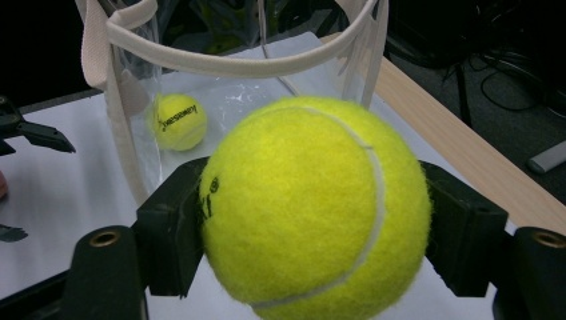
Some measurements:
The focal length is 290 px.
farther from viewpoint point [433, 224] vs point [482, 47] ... point [482, 47]
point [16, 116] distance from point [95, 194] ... 4.2 inches
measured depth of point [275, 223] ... 2.5 inches
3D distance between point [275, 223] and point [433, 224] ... 1.9 inches
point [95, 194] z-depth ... 12.7 inches
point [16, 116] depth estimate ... 9.9 inches
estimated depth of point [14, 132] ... 9.9 inches
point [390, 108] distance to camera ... 16.2 inches
